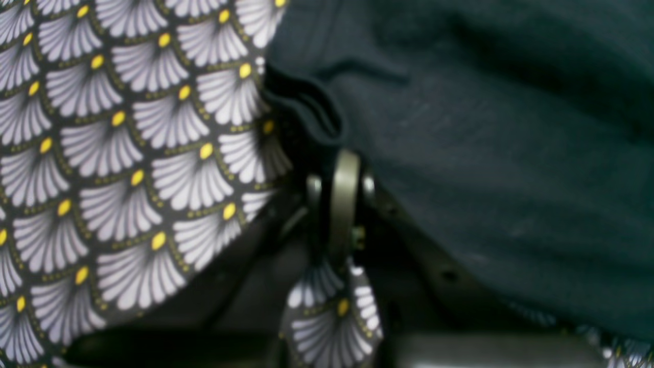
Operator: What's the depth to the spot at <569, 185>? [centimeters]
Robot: Looks like 12.2 centimeters.
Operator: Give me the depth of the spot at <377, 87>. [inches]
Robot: I'd say 4.9 inches.
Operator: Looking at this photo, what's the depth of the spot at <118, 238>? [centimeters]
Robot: The camera is 10.7 centimeters from the spot at <118, 238>.
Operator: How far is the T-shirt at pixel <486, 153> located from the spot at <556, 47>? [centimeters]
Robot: About 5.7 centimeters apart.
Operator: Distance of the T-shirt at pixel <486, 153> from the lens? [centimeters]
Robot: Close to 12.3 centimeters.
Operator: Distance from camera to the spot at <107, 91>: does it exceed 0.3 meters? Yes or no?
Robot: no
